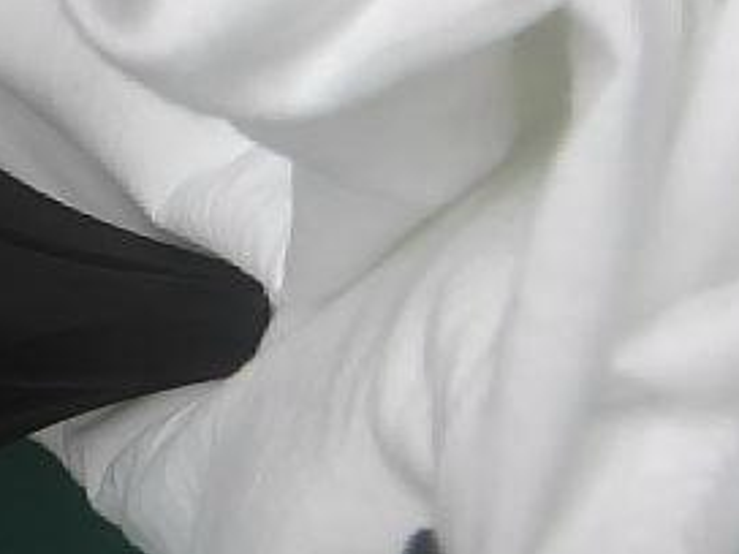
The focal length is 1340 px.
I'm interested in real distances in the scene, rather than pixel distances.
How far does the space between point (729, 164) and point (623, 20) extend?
0.55 inches

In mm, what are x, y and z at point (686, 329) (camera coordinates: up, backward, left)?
(-4, -99, -24)

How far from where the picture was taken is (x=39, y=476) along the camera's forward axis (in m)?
0.351

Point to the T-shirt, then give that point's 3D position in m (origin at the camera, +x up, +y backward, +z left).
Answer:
[680,148], at (0.010, -0.102, -0.024)

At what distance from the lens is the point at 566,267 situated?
10.1cm

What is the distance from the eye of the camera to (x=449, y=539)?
0.351 ft

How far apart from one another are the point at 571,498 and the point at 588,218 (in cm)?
2.1

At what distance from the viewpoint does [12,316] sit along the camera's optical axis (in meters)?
0.232

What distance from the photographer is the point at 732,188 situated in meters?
0.100

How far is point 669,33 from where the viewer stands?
0.103 metres

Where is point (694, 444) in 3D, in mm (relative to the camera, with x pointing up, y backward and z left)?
(-12, -97, -24)

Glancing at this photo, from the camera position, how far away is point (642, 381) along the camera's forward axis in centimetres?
9.9

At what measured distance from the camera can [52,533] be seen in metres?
0.345
